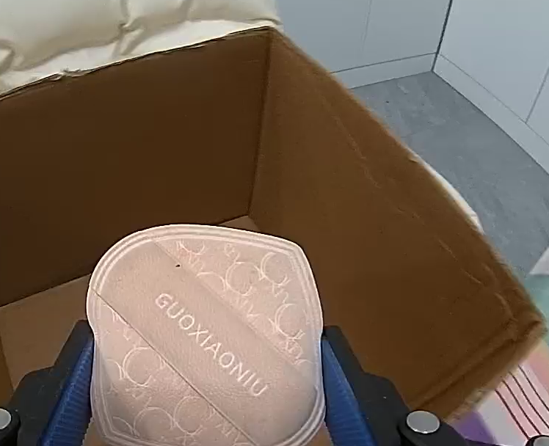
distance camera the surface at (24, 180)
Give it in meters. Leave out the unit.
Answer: 0.290
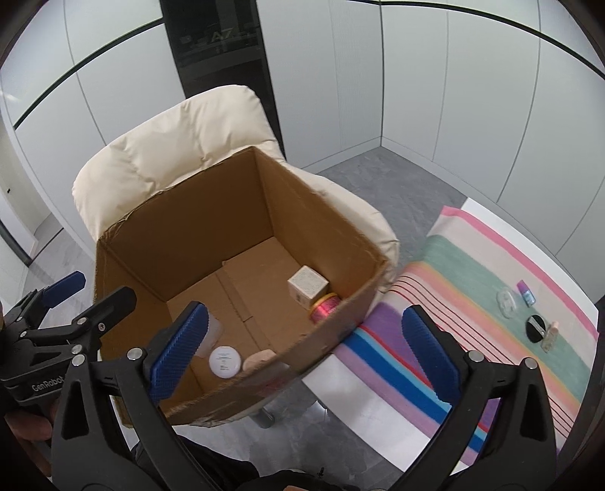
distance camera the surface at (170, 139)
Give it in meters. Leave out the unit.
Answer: 0.436
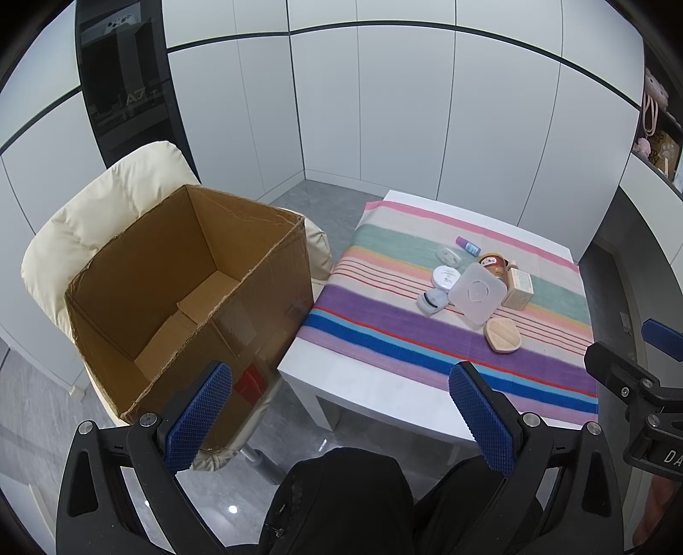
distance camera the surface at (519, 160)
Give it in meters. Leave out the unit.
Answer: 0.883
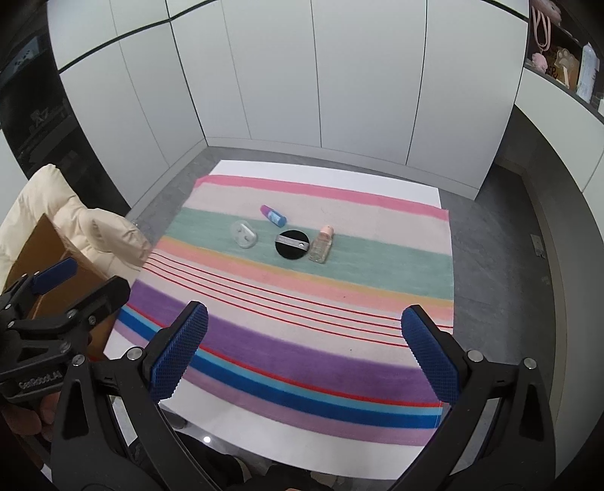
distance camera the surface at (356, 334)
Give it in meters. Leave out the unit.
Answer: 0.290
